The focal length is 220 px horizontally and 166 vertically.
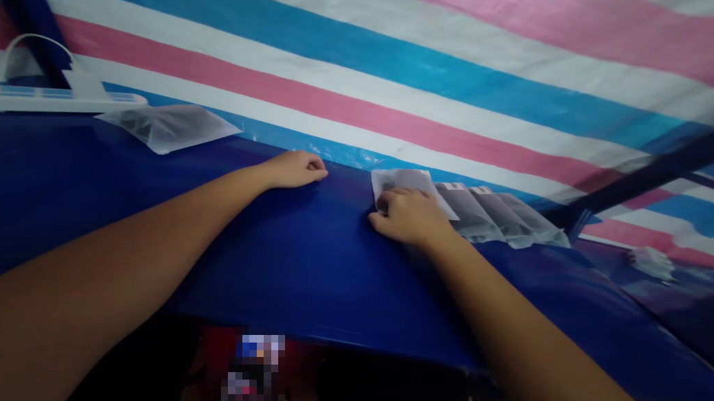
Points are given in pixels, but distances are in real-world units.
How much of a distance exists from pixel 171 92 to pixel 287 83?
0.852ft

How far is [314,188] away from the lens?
0.405 m

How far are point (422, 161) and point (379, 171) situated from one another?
0.121m

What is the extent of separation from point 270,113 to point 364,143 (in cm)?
23.3

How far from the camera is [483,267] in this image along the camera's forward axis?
265mm

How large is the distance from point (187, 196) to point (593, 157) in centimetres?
72.2

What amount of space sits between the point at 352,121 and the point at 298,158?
0.662 feet

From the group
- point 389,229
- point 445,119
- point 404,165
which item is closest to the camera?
point 389,229

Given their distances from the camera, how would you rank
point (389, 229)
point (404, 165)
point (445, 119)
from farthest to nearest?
point (404, 165) → point (445, 119) → point (389, 229)

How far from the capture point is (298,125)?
46.1 centimetres

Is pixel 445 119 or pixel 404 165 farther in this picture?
pixel 404 165

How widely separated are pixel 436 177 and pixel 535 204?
23.7 cm

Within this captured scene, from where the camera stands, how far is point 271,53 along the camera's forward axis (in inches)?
13.26

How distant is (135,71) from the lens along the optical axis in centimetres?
35.1

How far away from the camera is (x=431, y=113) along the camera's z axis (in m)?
0.427

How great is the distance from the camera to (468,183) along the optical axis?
58.3 centimetres

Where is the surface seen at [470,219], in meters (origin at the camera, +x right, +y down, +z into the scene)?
(0.183, 0.038, 0.388)

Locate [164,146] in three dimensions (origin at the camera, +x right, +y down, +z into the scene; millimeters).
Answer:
(-301, -112, 292)

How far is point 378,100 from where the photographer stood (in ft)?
1.331

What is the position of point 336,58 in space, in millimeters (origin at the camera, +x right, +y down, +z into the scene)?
(-36, -323, 341)

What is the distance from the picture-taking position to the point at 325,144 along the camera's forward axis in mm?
487

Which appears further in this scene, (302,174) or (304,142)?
(304,142)
